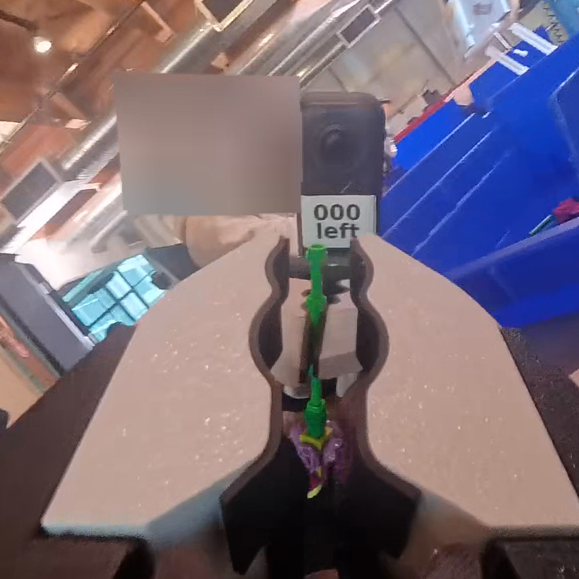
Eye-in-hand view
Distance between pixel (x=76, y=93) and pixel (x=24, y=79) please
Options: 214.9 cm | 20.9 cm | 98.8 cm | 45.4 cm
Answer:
45.4 cm
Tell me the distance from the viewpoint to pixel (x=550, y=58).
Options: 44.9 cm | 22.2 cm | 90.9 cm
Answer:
44.9 cm
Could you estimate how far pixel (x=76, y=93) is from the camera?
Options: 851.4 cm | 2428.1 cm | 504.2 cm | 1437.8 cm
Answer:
504.2 cm
